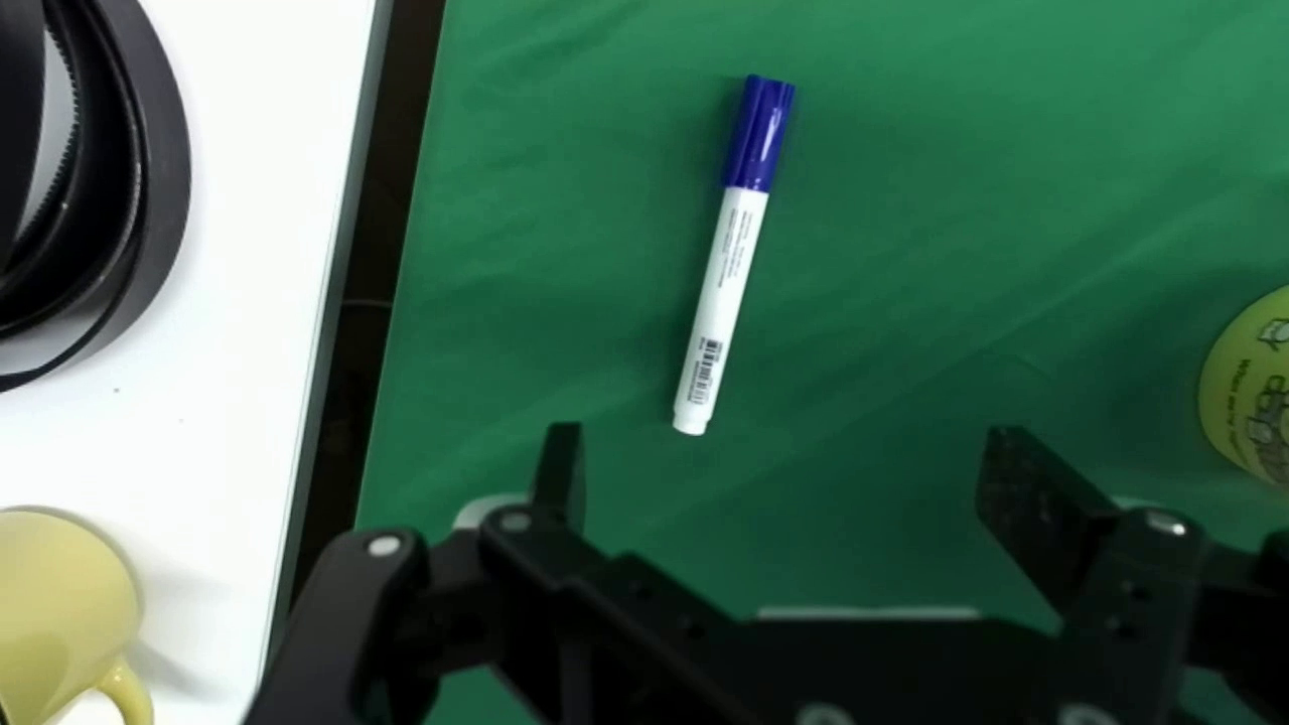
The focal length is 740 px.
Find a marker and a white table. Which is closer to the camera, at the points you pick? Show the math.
Marker: pixel (731, 257), depth ≈ 26.3 cm
White table: pixel (242, 403), depth ≈ 31.5 cm
Compare the depths: 26.3 < 31.5
Answer: marker
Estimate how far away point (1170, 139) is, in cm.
27.1
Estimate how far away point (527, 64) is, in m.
0.260
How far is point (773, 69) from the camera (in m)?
0.262
